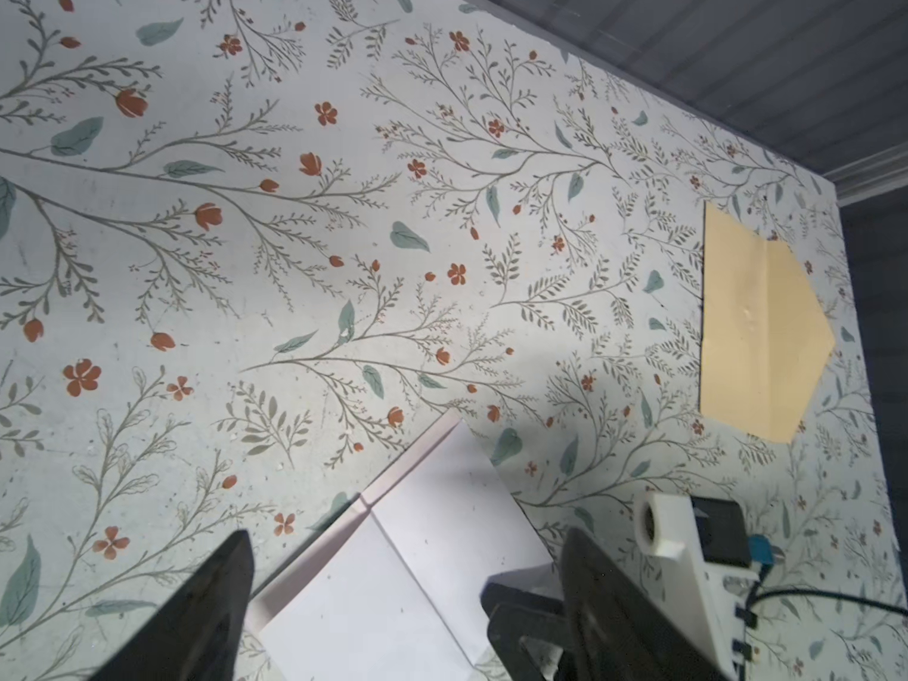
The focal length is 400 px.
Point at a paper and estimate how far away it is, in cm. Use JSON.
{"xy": [769, 339], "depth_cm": 44.4}
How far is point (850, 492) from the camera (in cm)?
45.8
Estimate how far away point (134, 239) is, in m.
0.226
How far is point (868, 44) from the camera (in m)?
0.403
